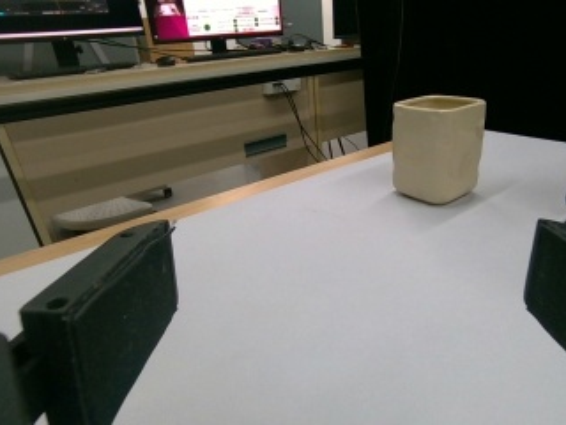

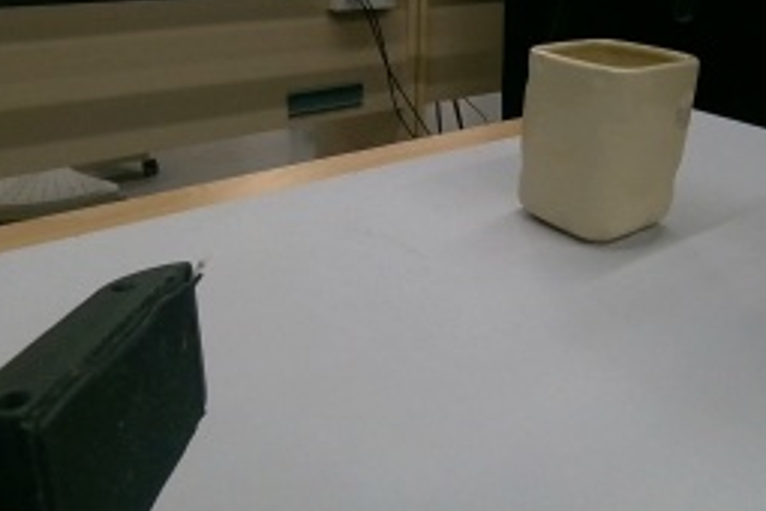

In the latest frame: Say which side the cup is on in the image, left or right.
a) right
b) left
a
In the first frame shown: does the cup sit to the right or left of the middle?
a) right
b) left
a
